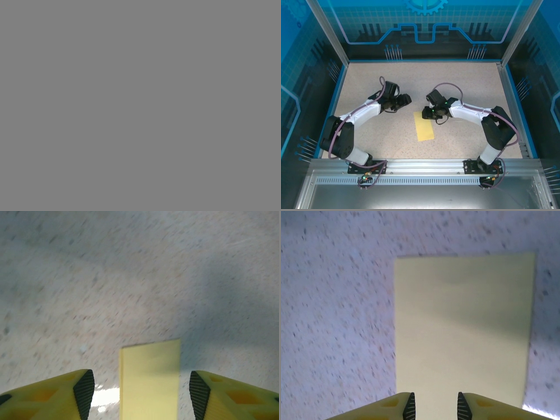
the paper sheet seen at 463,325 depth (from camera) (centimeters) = 14.5
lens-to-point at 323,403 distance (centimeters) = 22.9
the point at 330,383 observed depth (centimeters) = 21.8
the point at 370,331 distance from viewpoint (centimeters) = 18.5
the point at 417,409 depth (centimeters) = 17.1
